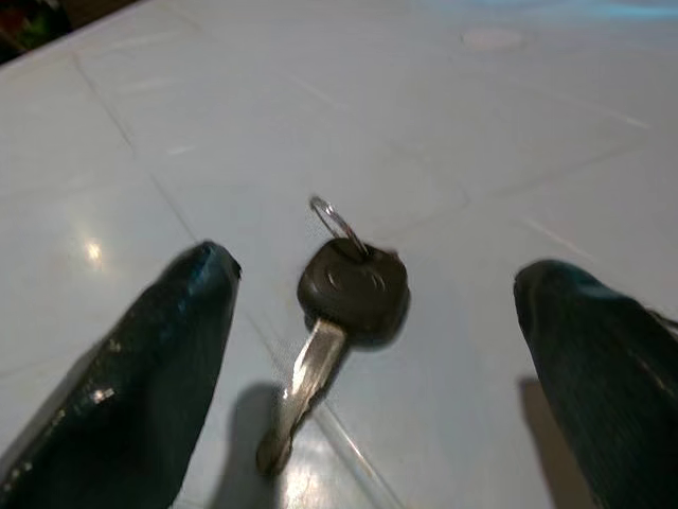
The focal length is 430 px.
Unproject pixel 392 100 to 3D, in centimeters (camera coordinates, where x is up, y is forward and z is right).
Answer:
(9.2, 26.5, 3.3)

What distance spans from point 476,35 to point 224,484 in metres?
0.37

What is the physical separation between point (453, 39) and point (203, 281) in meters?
0.34

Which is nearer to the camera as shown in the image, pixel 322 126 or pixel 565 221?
pixel 565 221

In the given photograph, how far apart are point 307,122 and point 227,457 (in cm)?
18.6

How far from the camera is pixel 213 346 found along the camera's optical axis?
3.26 inches

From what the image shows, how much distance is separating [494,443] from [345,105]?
20.7 centimetres

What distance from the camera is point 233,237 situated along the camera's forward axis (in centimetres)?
17.6

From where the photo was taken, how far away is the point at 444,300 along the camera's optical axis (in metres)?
0.15

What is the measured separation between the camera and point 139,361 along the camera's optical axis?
0.06m

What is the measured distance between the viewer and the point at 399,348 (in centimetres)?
13.5

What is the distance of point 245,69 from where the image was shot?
1.019ft

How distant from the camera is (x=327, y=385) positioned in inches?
5.01

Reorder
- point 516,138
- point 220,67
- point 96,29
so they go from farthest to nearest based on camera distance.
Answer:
point 96,29 → point 220,67 → point 516,138

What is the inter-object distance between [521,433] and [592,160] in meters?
0.15

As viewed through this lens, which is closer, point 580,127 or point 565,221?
point 565,221

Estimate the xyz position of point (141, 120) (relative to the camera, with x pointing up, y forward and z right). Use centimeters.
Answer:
(7.8, 25.7, -12.0)

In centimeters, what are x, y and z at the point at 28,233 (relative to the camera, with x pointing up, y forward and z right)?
(0.7, 18.4, -13.5)

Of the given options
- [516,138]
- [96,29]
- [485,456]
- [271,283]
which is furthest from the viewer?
[96,29]

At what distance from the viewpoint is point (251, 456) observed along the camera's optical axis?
113mm

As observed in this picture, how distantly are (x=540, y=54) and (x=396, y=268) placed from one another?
26.6 cm

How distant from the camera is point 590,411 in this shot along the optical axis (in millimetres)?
73

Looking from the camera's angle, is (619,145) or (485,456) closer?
(485,456)
